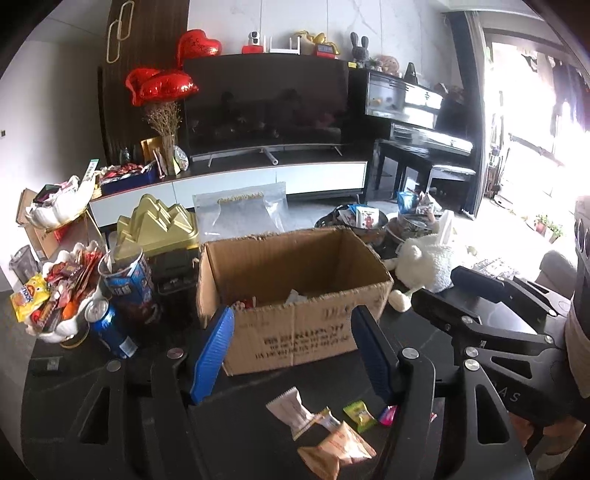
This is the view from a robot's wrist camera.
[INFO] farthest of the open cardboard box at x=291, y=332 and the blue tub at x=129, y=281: the blue tub
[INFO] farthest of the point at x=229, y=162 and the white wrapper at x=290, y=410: the point at x=229, y=162
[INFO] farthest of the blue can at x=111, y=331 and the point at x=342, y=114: the point at x=342, y=114
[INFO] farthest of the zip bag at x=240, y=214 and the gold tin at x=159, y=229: the zip bag
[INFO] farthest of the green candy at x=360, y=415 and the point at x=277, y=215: the point at x=277, y=215
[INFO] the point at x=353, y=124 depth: 153.1 cm
